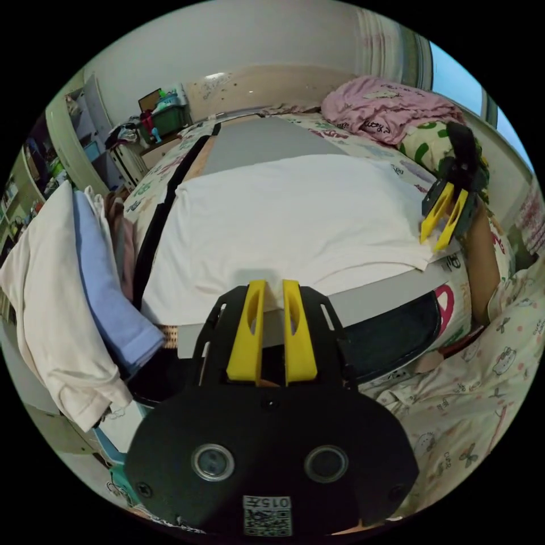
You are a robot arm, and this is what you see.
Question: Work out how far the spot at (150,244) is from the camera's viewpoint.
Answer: The spot at (150,244) sits about 13.3in away.

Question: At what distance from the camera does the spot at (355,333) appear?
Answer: Depth: 8.2in.

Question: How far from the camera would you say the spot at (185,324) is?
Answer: 9.1in.

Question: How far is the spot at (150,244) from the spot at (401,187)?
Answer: 28.6in or so.

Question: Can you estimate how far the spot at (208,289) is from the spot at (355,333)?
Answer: Around 9.6in.

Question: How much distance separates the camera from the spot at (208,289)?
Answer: Around 10.1in.

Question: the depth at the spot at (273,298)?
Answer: About 9.4in.

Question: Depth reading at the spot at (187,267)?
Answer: Roughly 11.1in from the viewpoint.

